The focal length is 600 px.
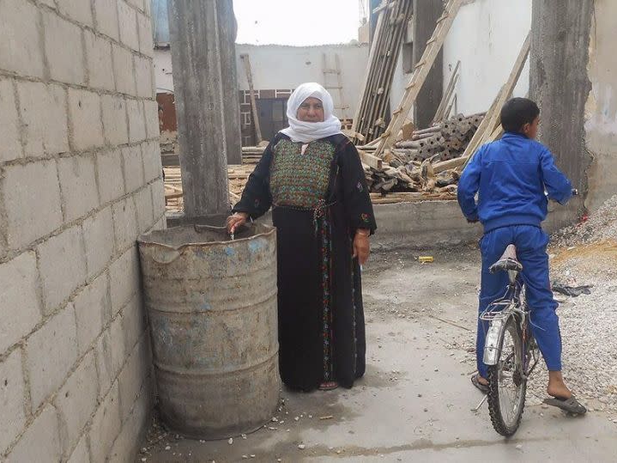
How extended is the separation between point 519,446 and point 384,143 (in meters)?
6.23

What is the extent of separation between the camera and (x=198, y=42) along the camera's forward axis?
20.0ft

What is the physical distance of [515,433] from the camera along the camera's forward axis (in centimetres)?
319

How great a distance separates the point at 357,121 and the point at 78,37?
11.7 metres

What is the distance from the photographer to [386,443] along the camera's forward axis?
10.4ft

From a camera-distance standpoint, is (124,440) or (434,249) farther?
(434,249)

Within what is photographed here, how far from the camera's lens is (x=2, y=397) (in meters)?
1.69

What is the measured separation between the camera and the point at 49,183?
210 centimetres

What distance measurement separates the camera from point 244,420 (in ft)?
10.7

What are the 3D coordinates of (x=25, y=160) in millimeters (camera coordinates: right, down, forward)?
(-907, -228, 1912)

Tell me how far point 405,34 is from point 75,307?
43.1ft

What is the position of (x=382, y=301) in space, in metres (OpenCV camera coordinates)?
(0.69, 0.66, 5.58)

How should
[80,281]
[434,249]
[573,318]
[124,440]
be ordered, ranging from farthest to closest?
[434,249] > [573,318] > [124,440] > [80,281]

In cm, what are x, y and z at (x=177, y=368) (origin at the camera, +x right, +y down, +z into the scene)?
(-69, 72, 313)

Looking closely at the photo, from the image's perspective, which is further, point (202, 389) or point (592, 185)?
point (592, 185)

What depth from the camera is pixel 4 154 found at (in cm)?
177

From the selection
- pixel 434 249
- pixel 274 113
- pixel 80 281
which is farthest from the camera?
pixel 274 113

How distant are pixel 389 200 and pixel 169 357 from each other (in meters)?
4.48

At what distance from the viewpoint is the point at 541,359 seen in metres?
4.02

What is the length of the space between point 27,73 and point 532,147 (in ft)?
8.08

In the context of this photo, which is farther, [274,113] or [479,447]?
[274,113]

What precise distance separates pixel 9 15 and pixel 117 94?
44.5 inches

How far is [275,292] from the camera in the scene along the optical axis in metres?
3.31
